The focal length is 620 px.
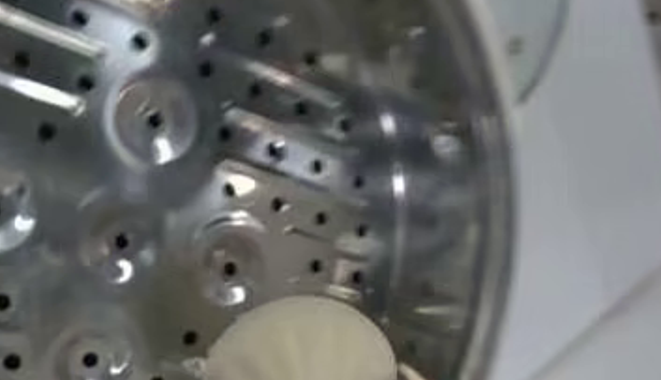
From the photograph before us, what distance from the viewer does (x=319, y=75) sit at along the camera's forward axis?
302 millimetres

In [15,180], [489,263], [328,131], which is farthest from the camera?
[328,131]

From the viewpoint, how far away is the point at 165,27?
0.261 meters

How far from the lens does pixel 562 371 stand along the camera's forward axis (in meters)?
0.597

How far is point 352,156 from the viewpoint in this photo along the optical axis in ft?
1.032

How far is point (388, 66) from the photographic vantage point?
0.297 meters

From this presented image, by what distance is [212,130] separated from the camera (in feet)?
0.899

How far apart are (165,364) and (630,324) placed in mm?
523

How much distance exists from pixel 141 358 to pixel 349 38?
175 millimetres

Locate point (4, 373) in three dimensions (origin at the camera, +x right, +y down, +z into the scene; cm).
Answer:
(-13.1, 7.3, 23.0)

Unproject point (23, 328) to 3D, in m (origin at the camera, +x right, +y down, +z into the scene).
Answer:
(-0.124, 0.055, 0.233)

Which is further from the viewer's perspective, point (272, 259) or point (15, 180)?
point (272, 259)

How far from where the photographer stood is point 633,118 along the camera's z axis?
0.652m

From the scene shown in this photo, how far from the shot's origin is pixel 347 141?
31.3 centimetres

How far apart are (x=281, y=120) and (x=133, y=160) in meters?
0.073

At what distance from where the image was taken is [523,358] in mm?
583

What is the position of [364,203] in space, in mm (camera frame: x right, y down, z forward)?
(16, 7, 318)

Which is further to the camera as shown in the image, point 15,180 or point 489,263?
point 489,263

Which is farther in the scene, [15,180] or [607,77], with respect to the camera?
[607,77]

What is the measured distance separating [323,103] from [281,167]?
37 mm

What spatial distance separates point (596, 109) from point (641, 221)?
13.5 cm

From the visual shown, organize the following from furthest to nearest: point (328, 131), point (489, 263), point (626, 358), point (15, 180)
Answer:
point (626, 358) → point (328, 131) → point (489, 263) → point (15, 180)

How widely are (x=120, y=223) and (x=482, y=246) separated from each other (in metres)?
0.155
